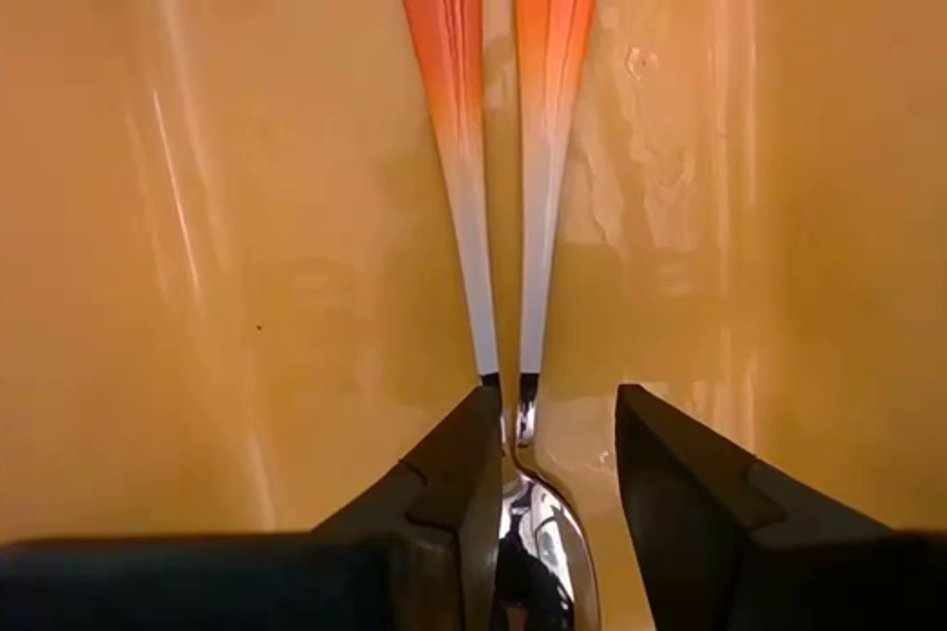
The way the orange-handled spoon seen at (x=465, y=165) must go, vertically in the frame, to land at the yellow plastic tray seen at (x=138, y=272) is down.
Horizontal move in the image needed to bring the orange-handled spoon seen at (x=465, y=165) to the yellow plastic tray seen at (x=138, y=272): left.
